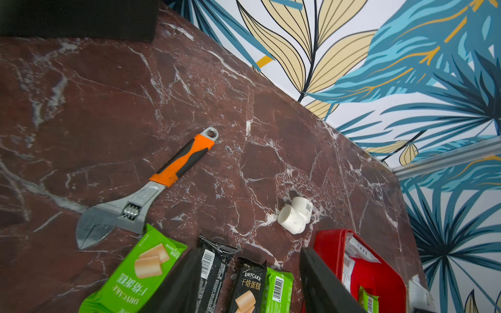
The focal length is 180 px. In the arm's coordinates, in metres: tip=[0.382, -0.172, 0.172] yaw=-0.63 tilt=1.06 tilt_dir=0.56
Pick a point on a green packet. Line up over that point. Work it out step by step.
Green packet: at (272, 299)
Spot straight below the gripper: (176, 253)
Offset right in the picture ~ 0.129 m
Offset up in the picture ~ -0.052 m
Picture right, in the arm's axes = (cos(yaw), sin(yaw)) = (cos(-0.63), sin(-0.63)) = (0.808, -0.589)
Picture up, in the arm's axes = (-sin(yaw), cos(yaw)) = (0.589, 0.808)
Move = offset right * picture right + offset up * picture up = 0.129 * (0.808, -0.589) + (-0.052) * (0.589, 0.808) = (0.074, -0.118) m
New position = tip + move = (0.382, -0.172) + (0.074, -0.118) = (0.456, -0.290) m
Distance to move = sqrt(0.074**2 + (-0.118)**2) = 0.139 m
Lined up to begin with (within 0.02 m)? 0.139 >= 0.02, so no
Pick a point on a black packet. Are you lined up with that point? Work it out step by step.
Black packet: at (251, 277)
Spot straight below the gripper: (176, 253)
Offset right in the picture ~ 0.092 m
Offset up in the picture ~ -0.027 m
Picture right, in the arm's axes = (cos(yaw), sin(yaw)) = (cos(-0.63), sin(-0.63)) = (0.808, -0.589)
Picture up, in the arm's axes = (-sin(yaw), cos(yaw)) = (0.589, 0.808)
Move = offset right * picture right + offset up * picture up = 0.092 * (0.808, -0.589) + (-0.027) * (0.589, 0.808) = (0.058, -0.076) m
New position = tip + move = (0.382, -0.172) + (0.058, -0.076) = (0.440, -0.248) m
Distance to move = sqrt(0.058**2 + (-0.076)**2) = 0.096 m
Lined up (within 0.02 m)? 0.096 >= 0.02, so no
